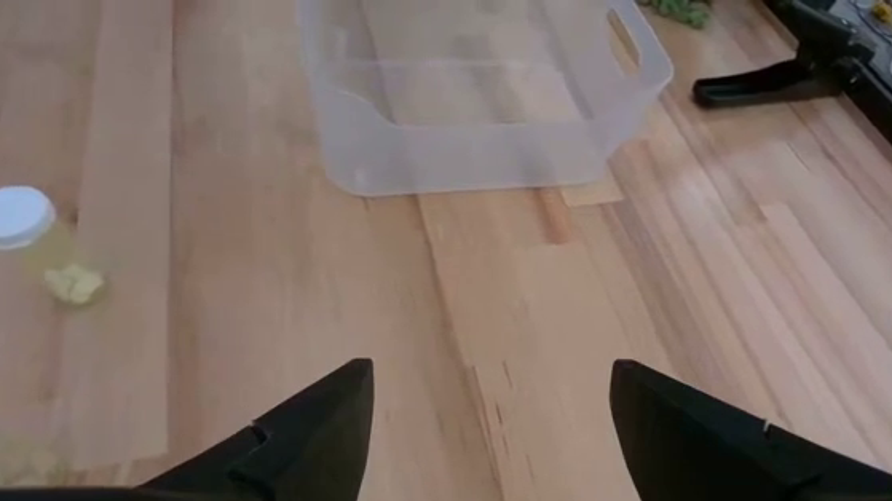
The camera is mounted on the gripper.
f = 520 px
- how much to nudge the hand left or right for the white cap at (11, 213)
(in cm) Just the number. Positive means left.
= 18.6
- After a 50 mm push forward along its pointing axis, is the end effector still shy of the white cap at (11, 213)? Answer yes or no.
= yes
